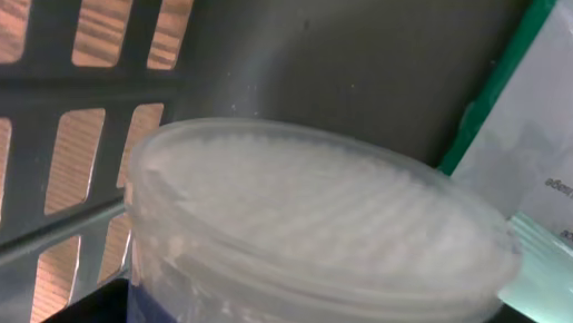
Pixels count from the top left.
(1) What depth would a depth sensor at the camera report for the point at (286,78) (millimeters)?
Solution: The point at (286,78) has a depth from the camera of 115 millimetres.
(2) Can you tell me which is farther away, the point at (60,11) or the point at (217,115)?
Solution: Of the point at (60,11) and the point at (217,115), the one sitting further away is the point at (217,115).
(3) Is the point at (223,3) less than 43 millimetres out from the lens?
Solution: No
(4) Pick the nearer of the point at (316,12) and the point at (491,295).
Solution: For the point at (316,12) versus the point at (491,295), closer to the camera is the point at (491,295).
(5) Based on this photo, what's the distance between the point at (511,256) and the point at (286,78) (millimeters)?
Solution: The distance of the point at (511,256) from the point at (286,78) is about 81 millimetres.
